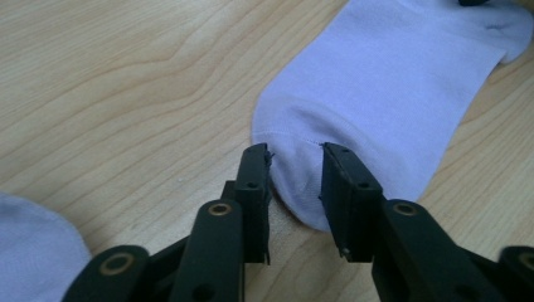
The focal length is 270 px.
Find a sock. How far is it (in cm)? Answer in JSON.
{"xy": [373, 92], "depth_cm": 13.3}
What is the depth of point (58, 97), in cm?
12.3
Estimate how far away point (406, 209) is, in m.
0.069
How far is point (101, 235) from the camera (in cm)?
10.2
